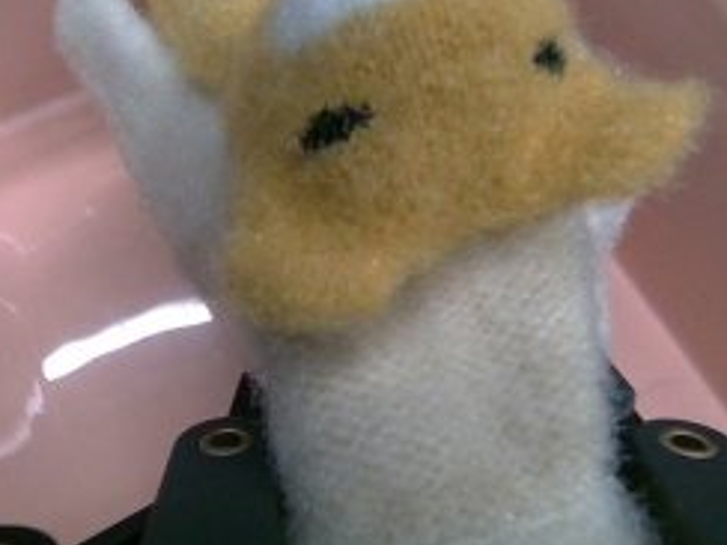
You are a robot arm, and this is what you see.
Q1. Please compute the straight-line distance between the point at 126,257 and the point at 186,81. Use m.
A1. 0.101

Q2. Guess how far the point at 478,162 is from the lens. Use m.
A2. 0.062

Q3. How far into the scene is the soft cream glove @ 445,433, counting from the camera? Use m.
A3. 0.066

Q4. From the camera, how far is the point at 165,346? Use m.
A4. 0.173

